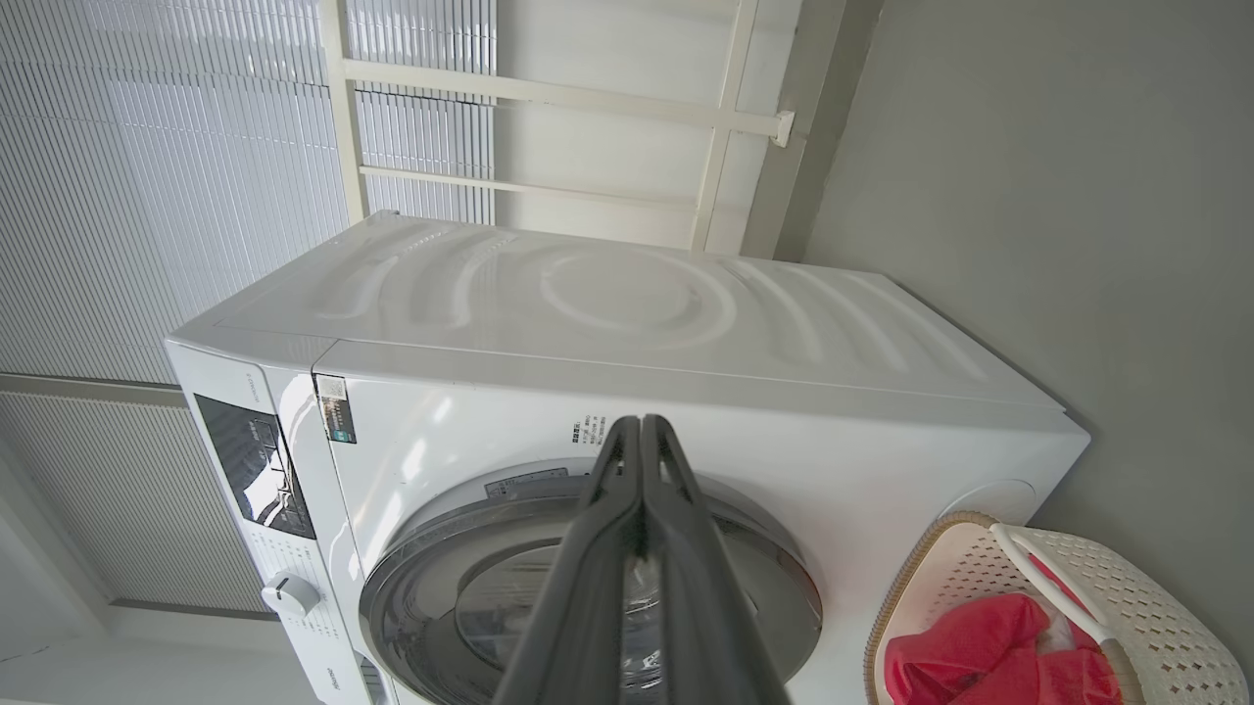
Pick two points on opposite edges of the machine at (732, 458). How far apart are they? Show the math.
True size ≈ 77.2 cm
Edge pixels: (213, 458), (1075, 458)
Apparent size = 1075 − 213 = 862 px
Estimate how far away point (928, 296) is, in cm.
69.3
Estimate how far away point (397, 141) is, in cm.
114.1
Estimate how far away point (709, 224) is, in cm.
118.6
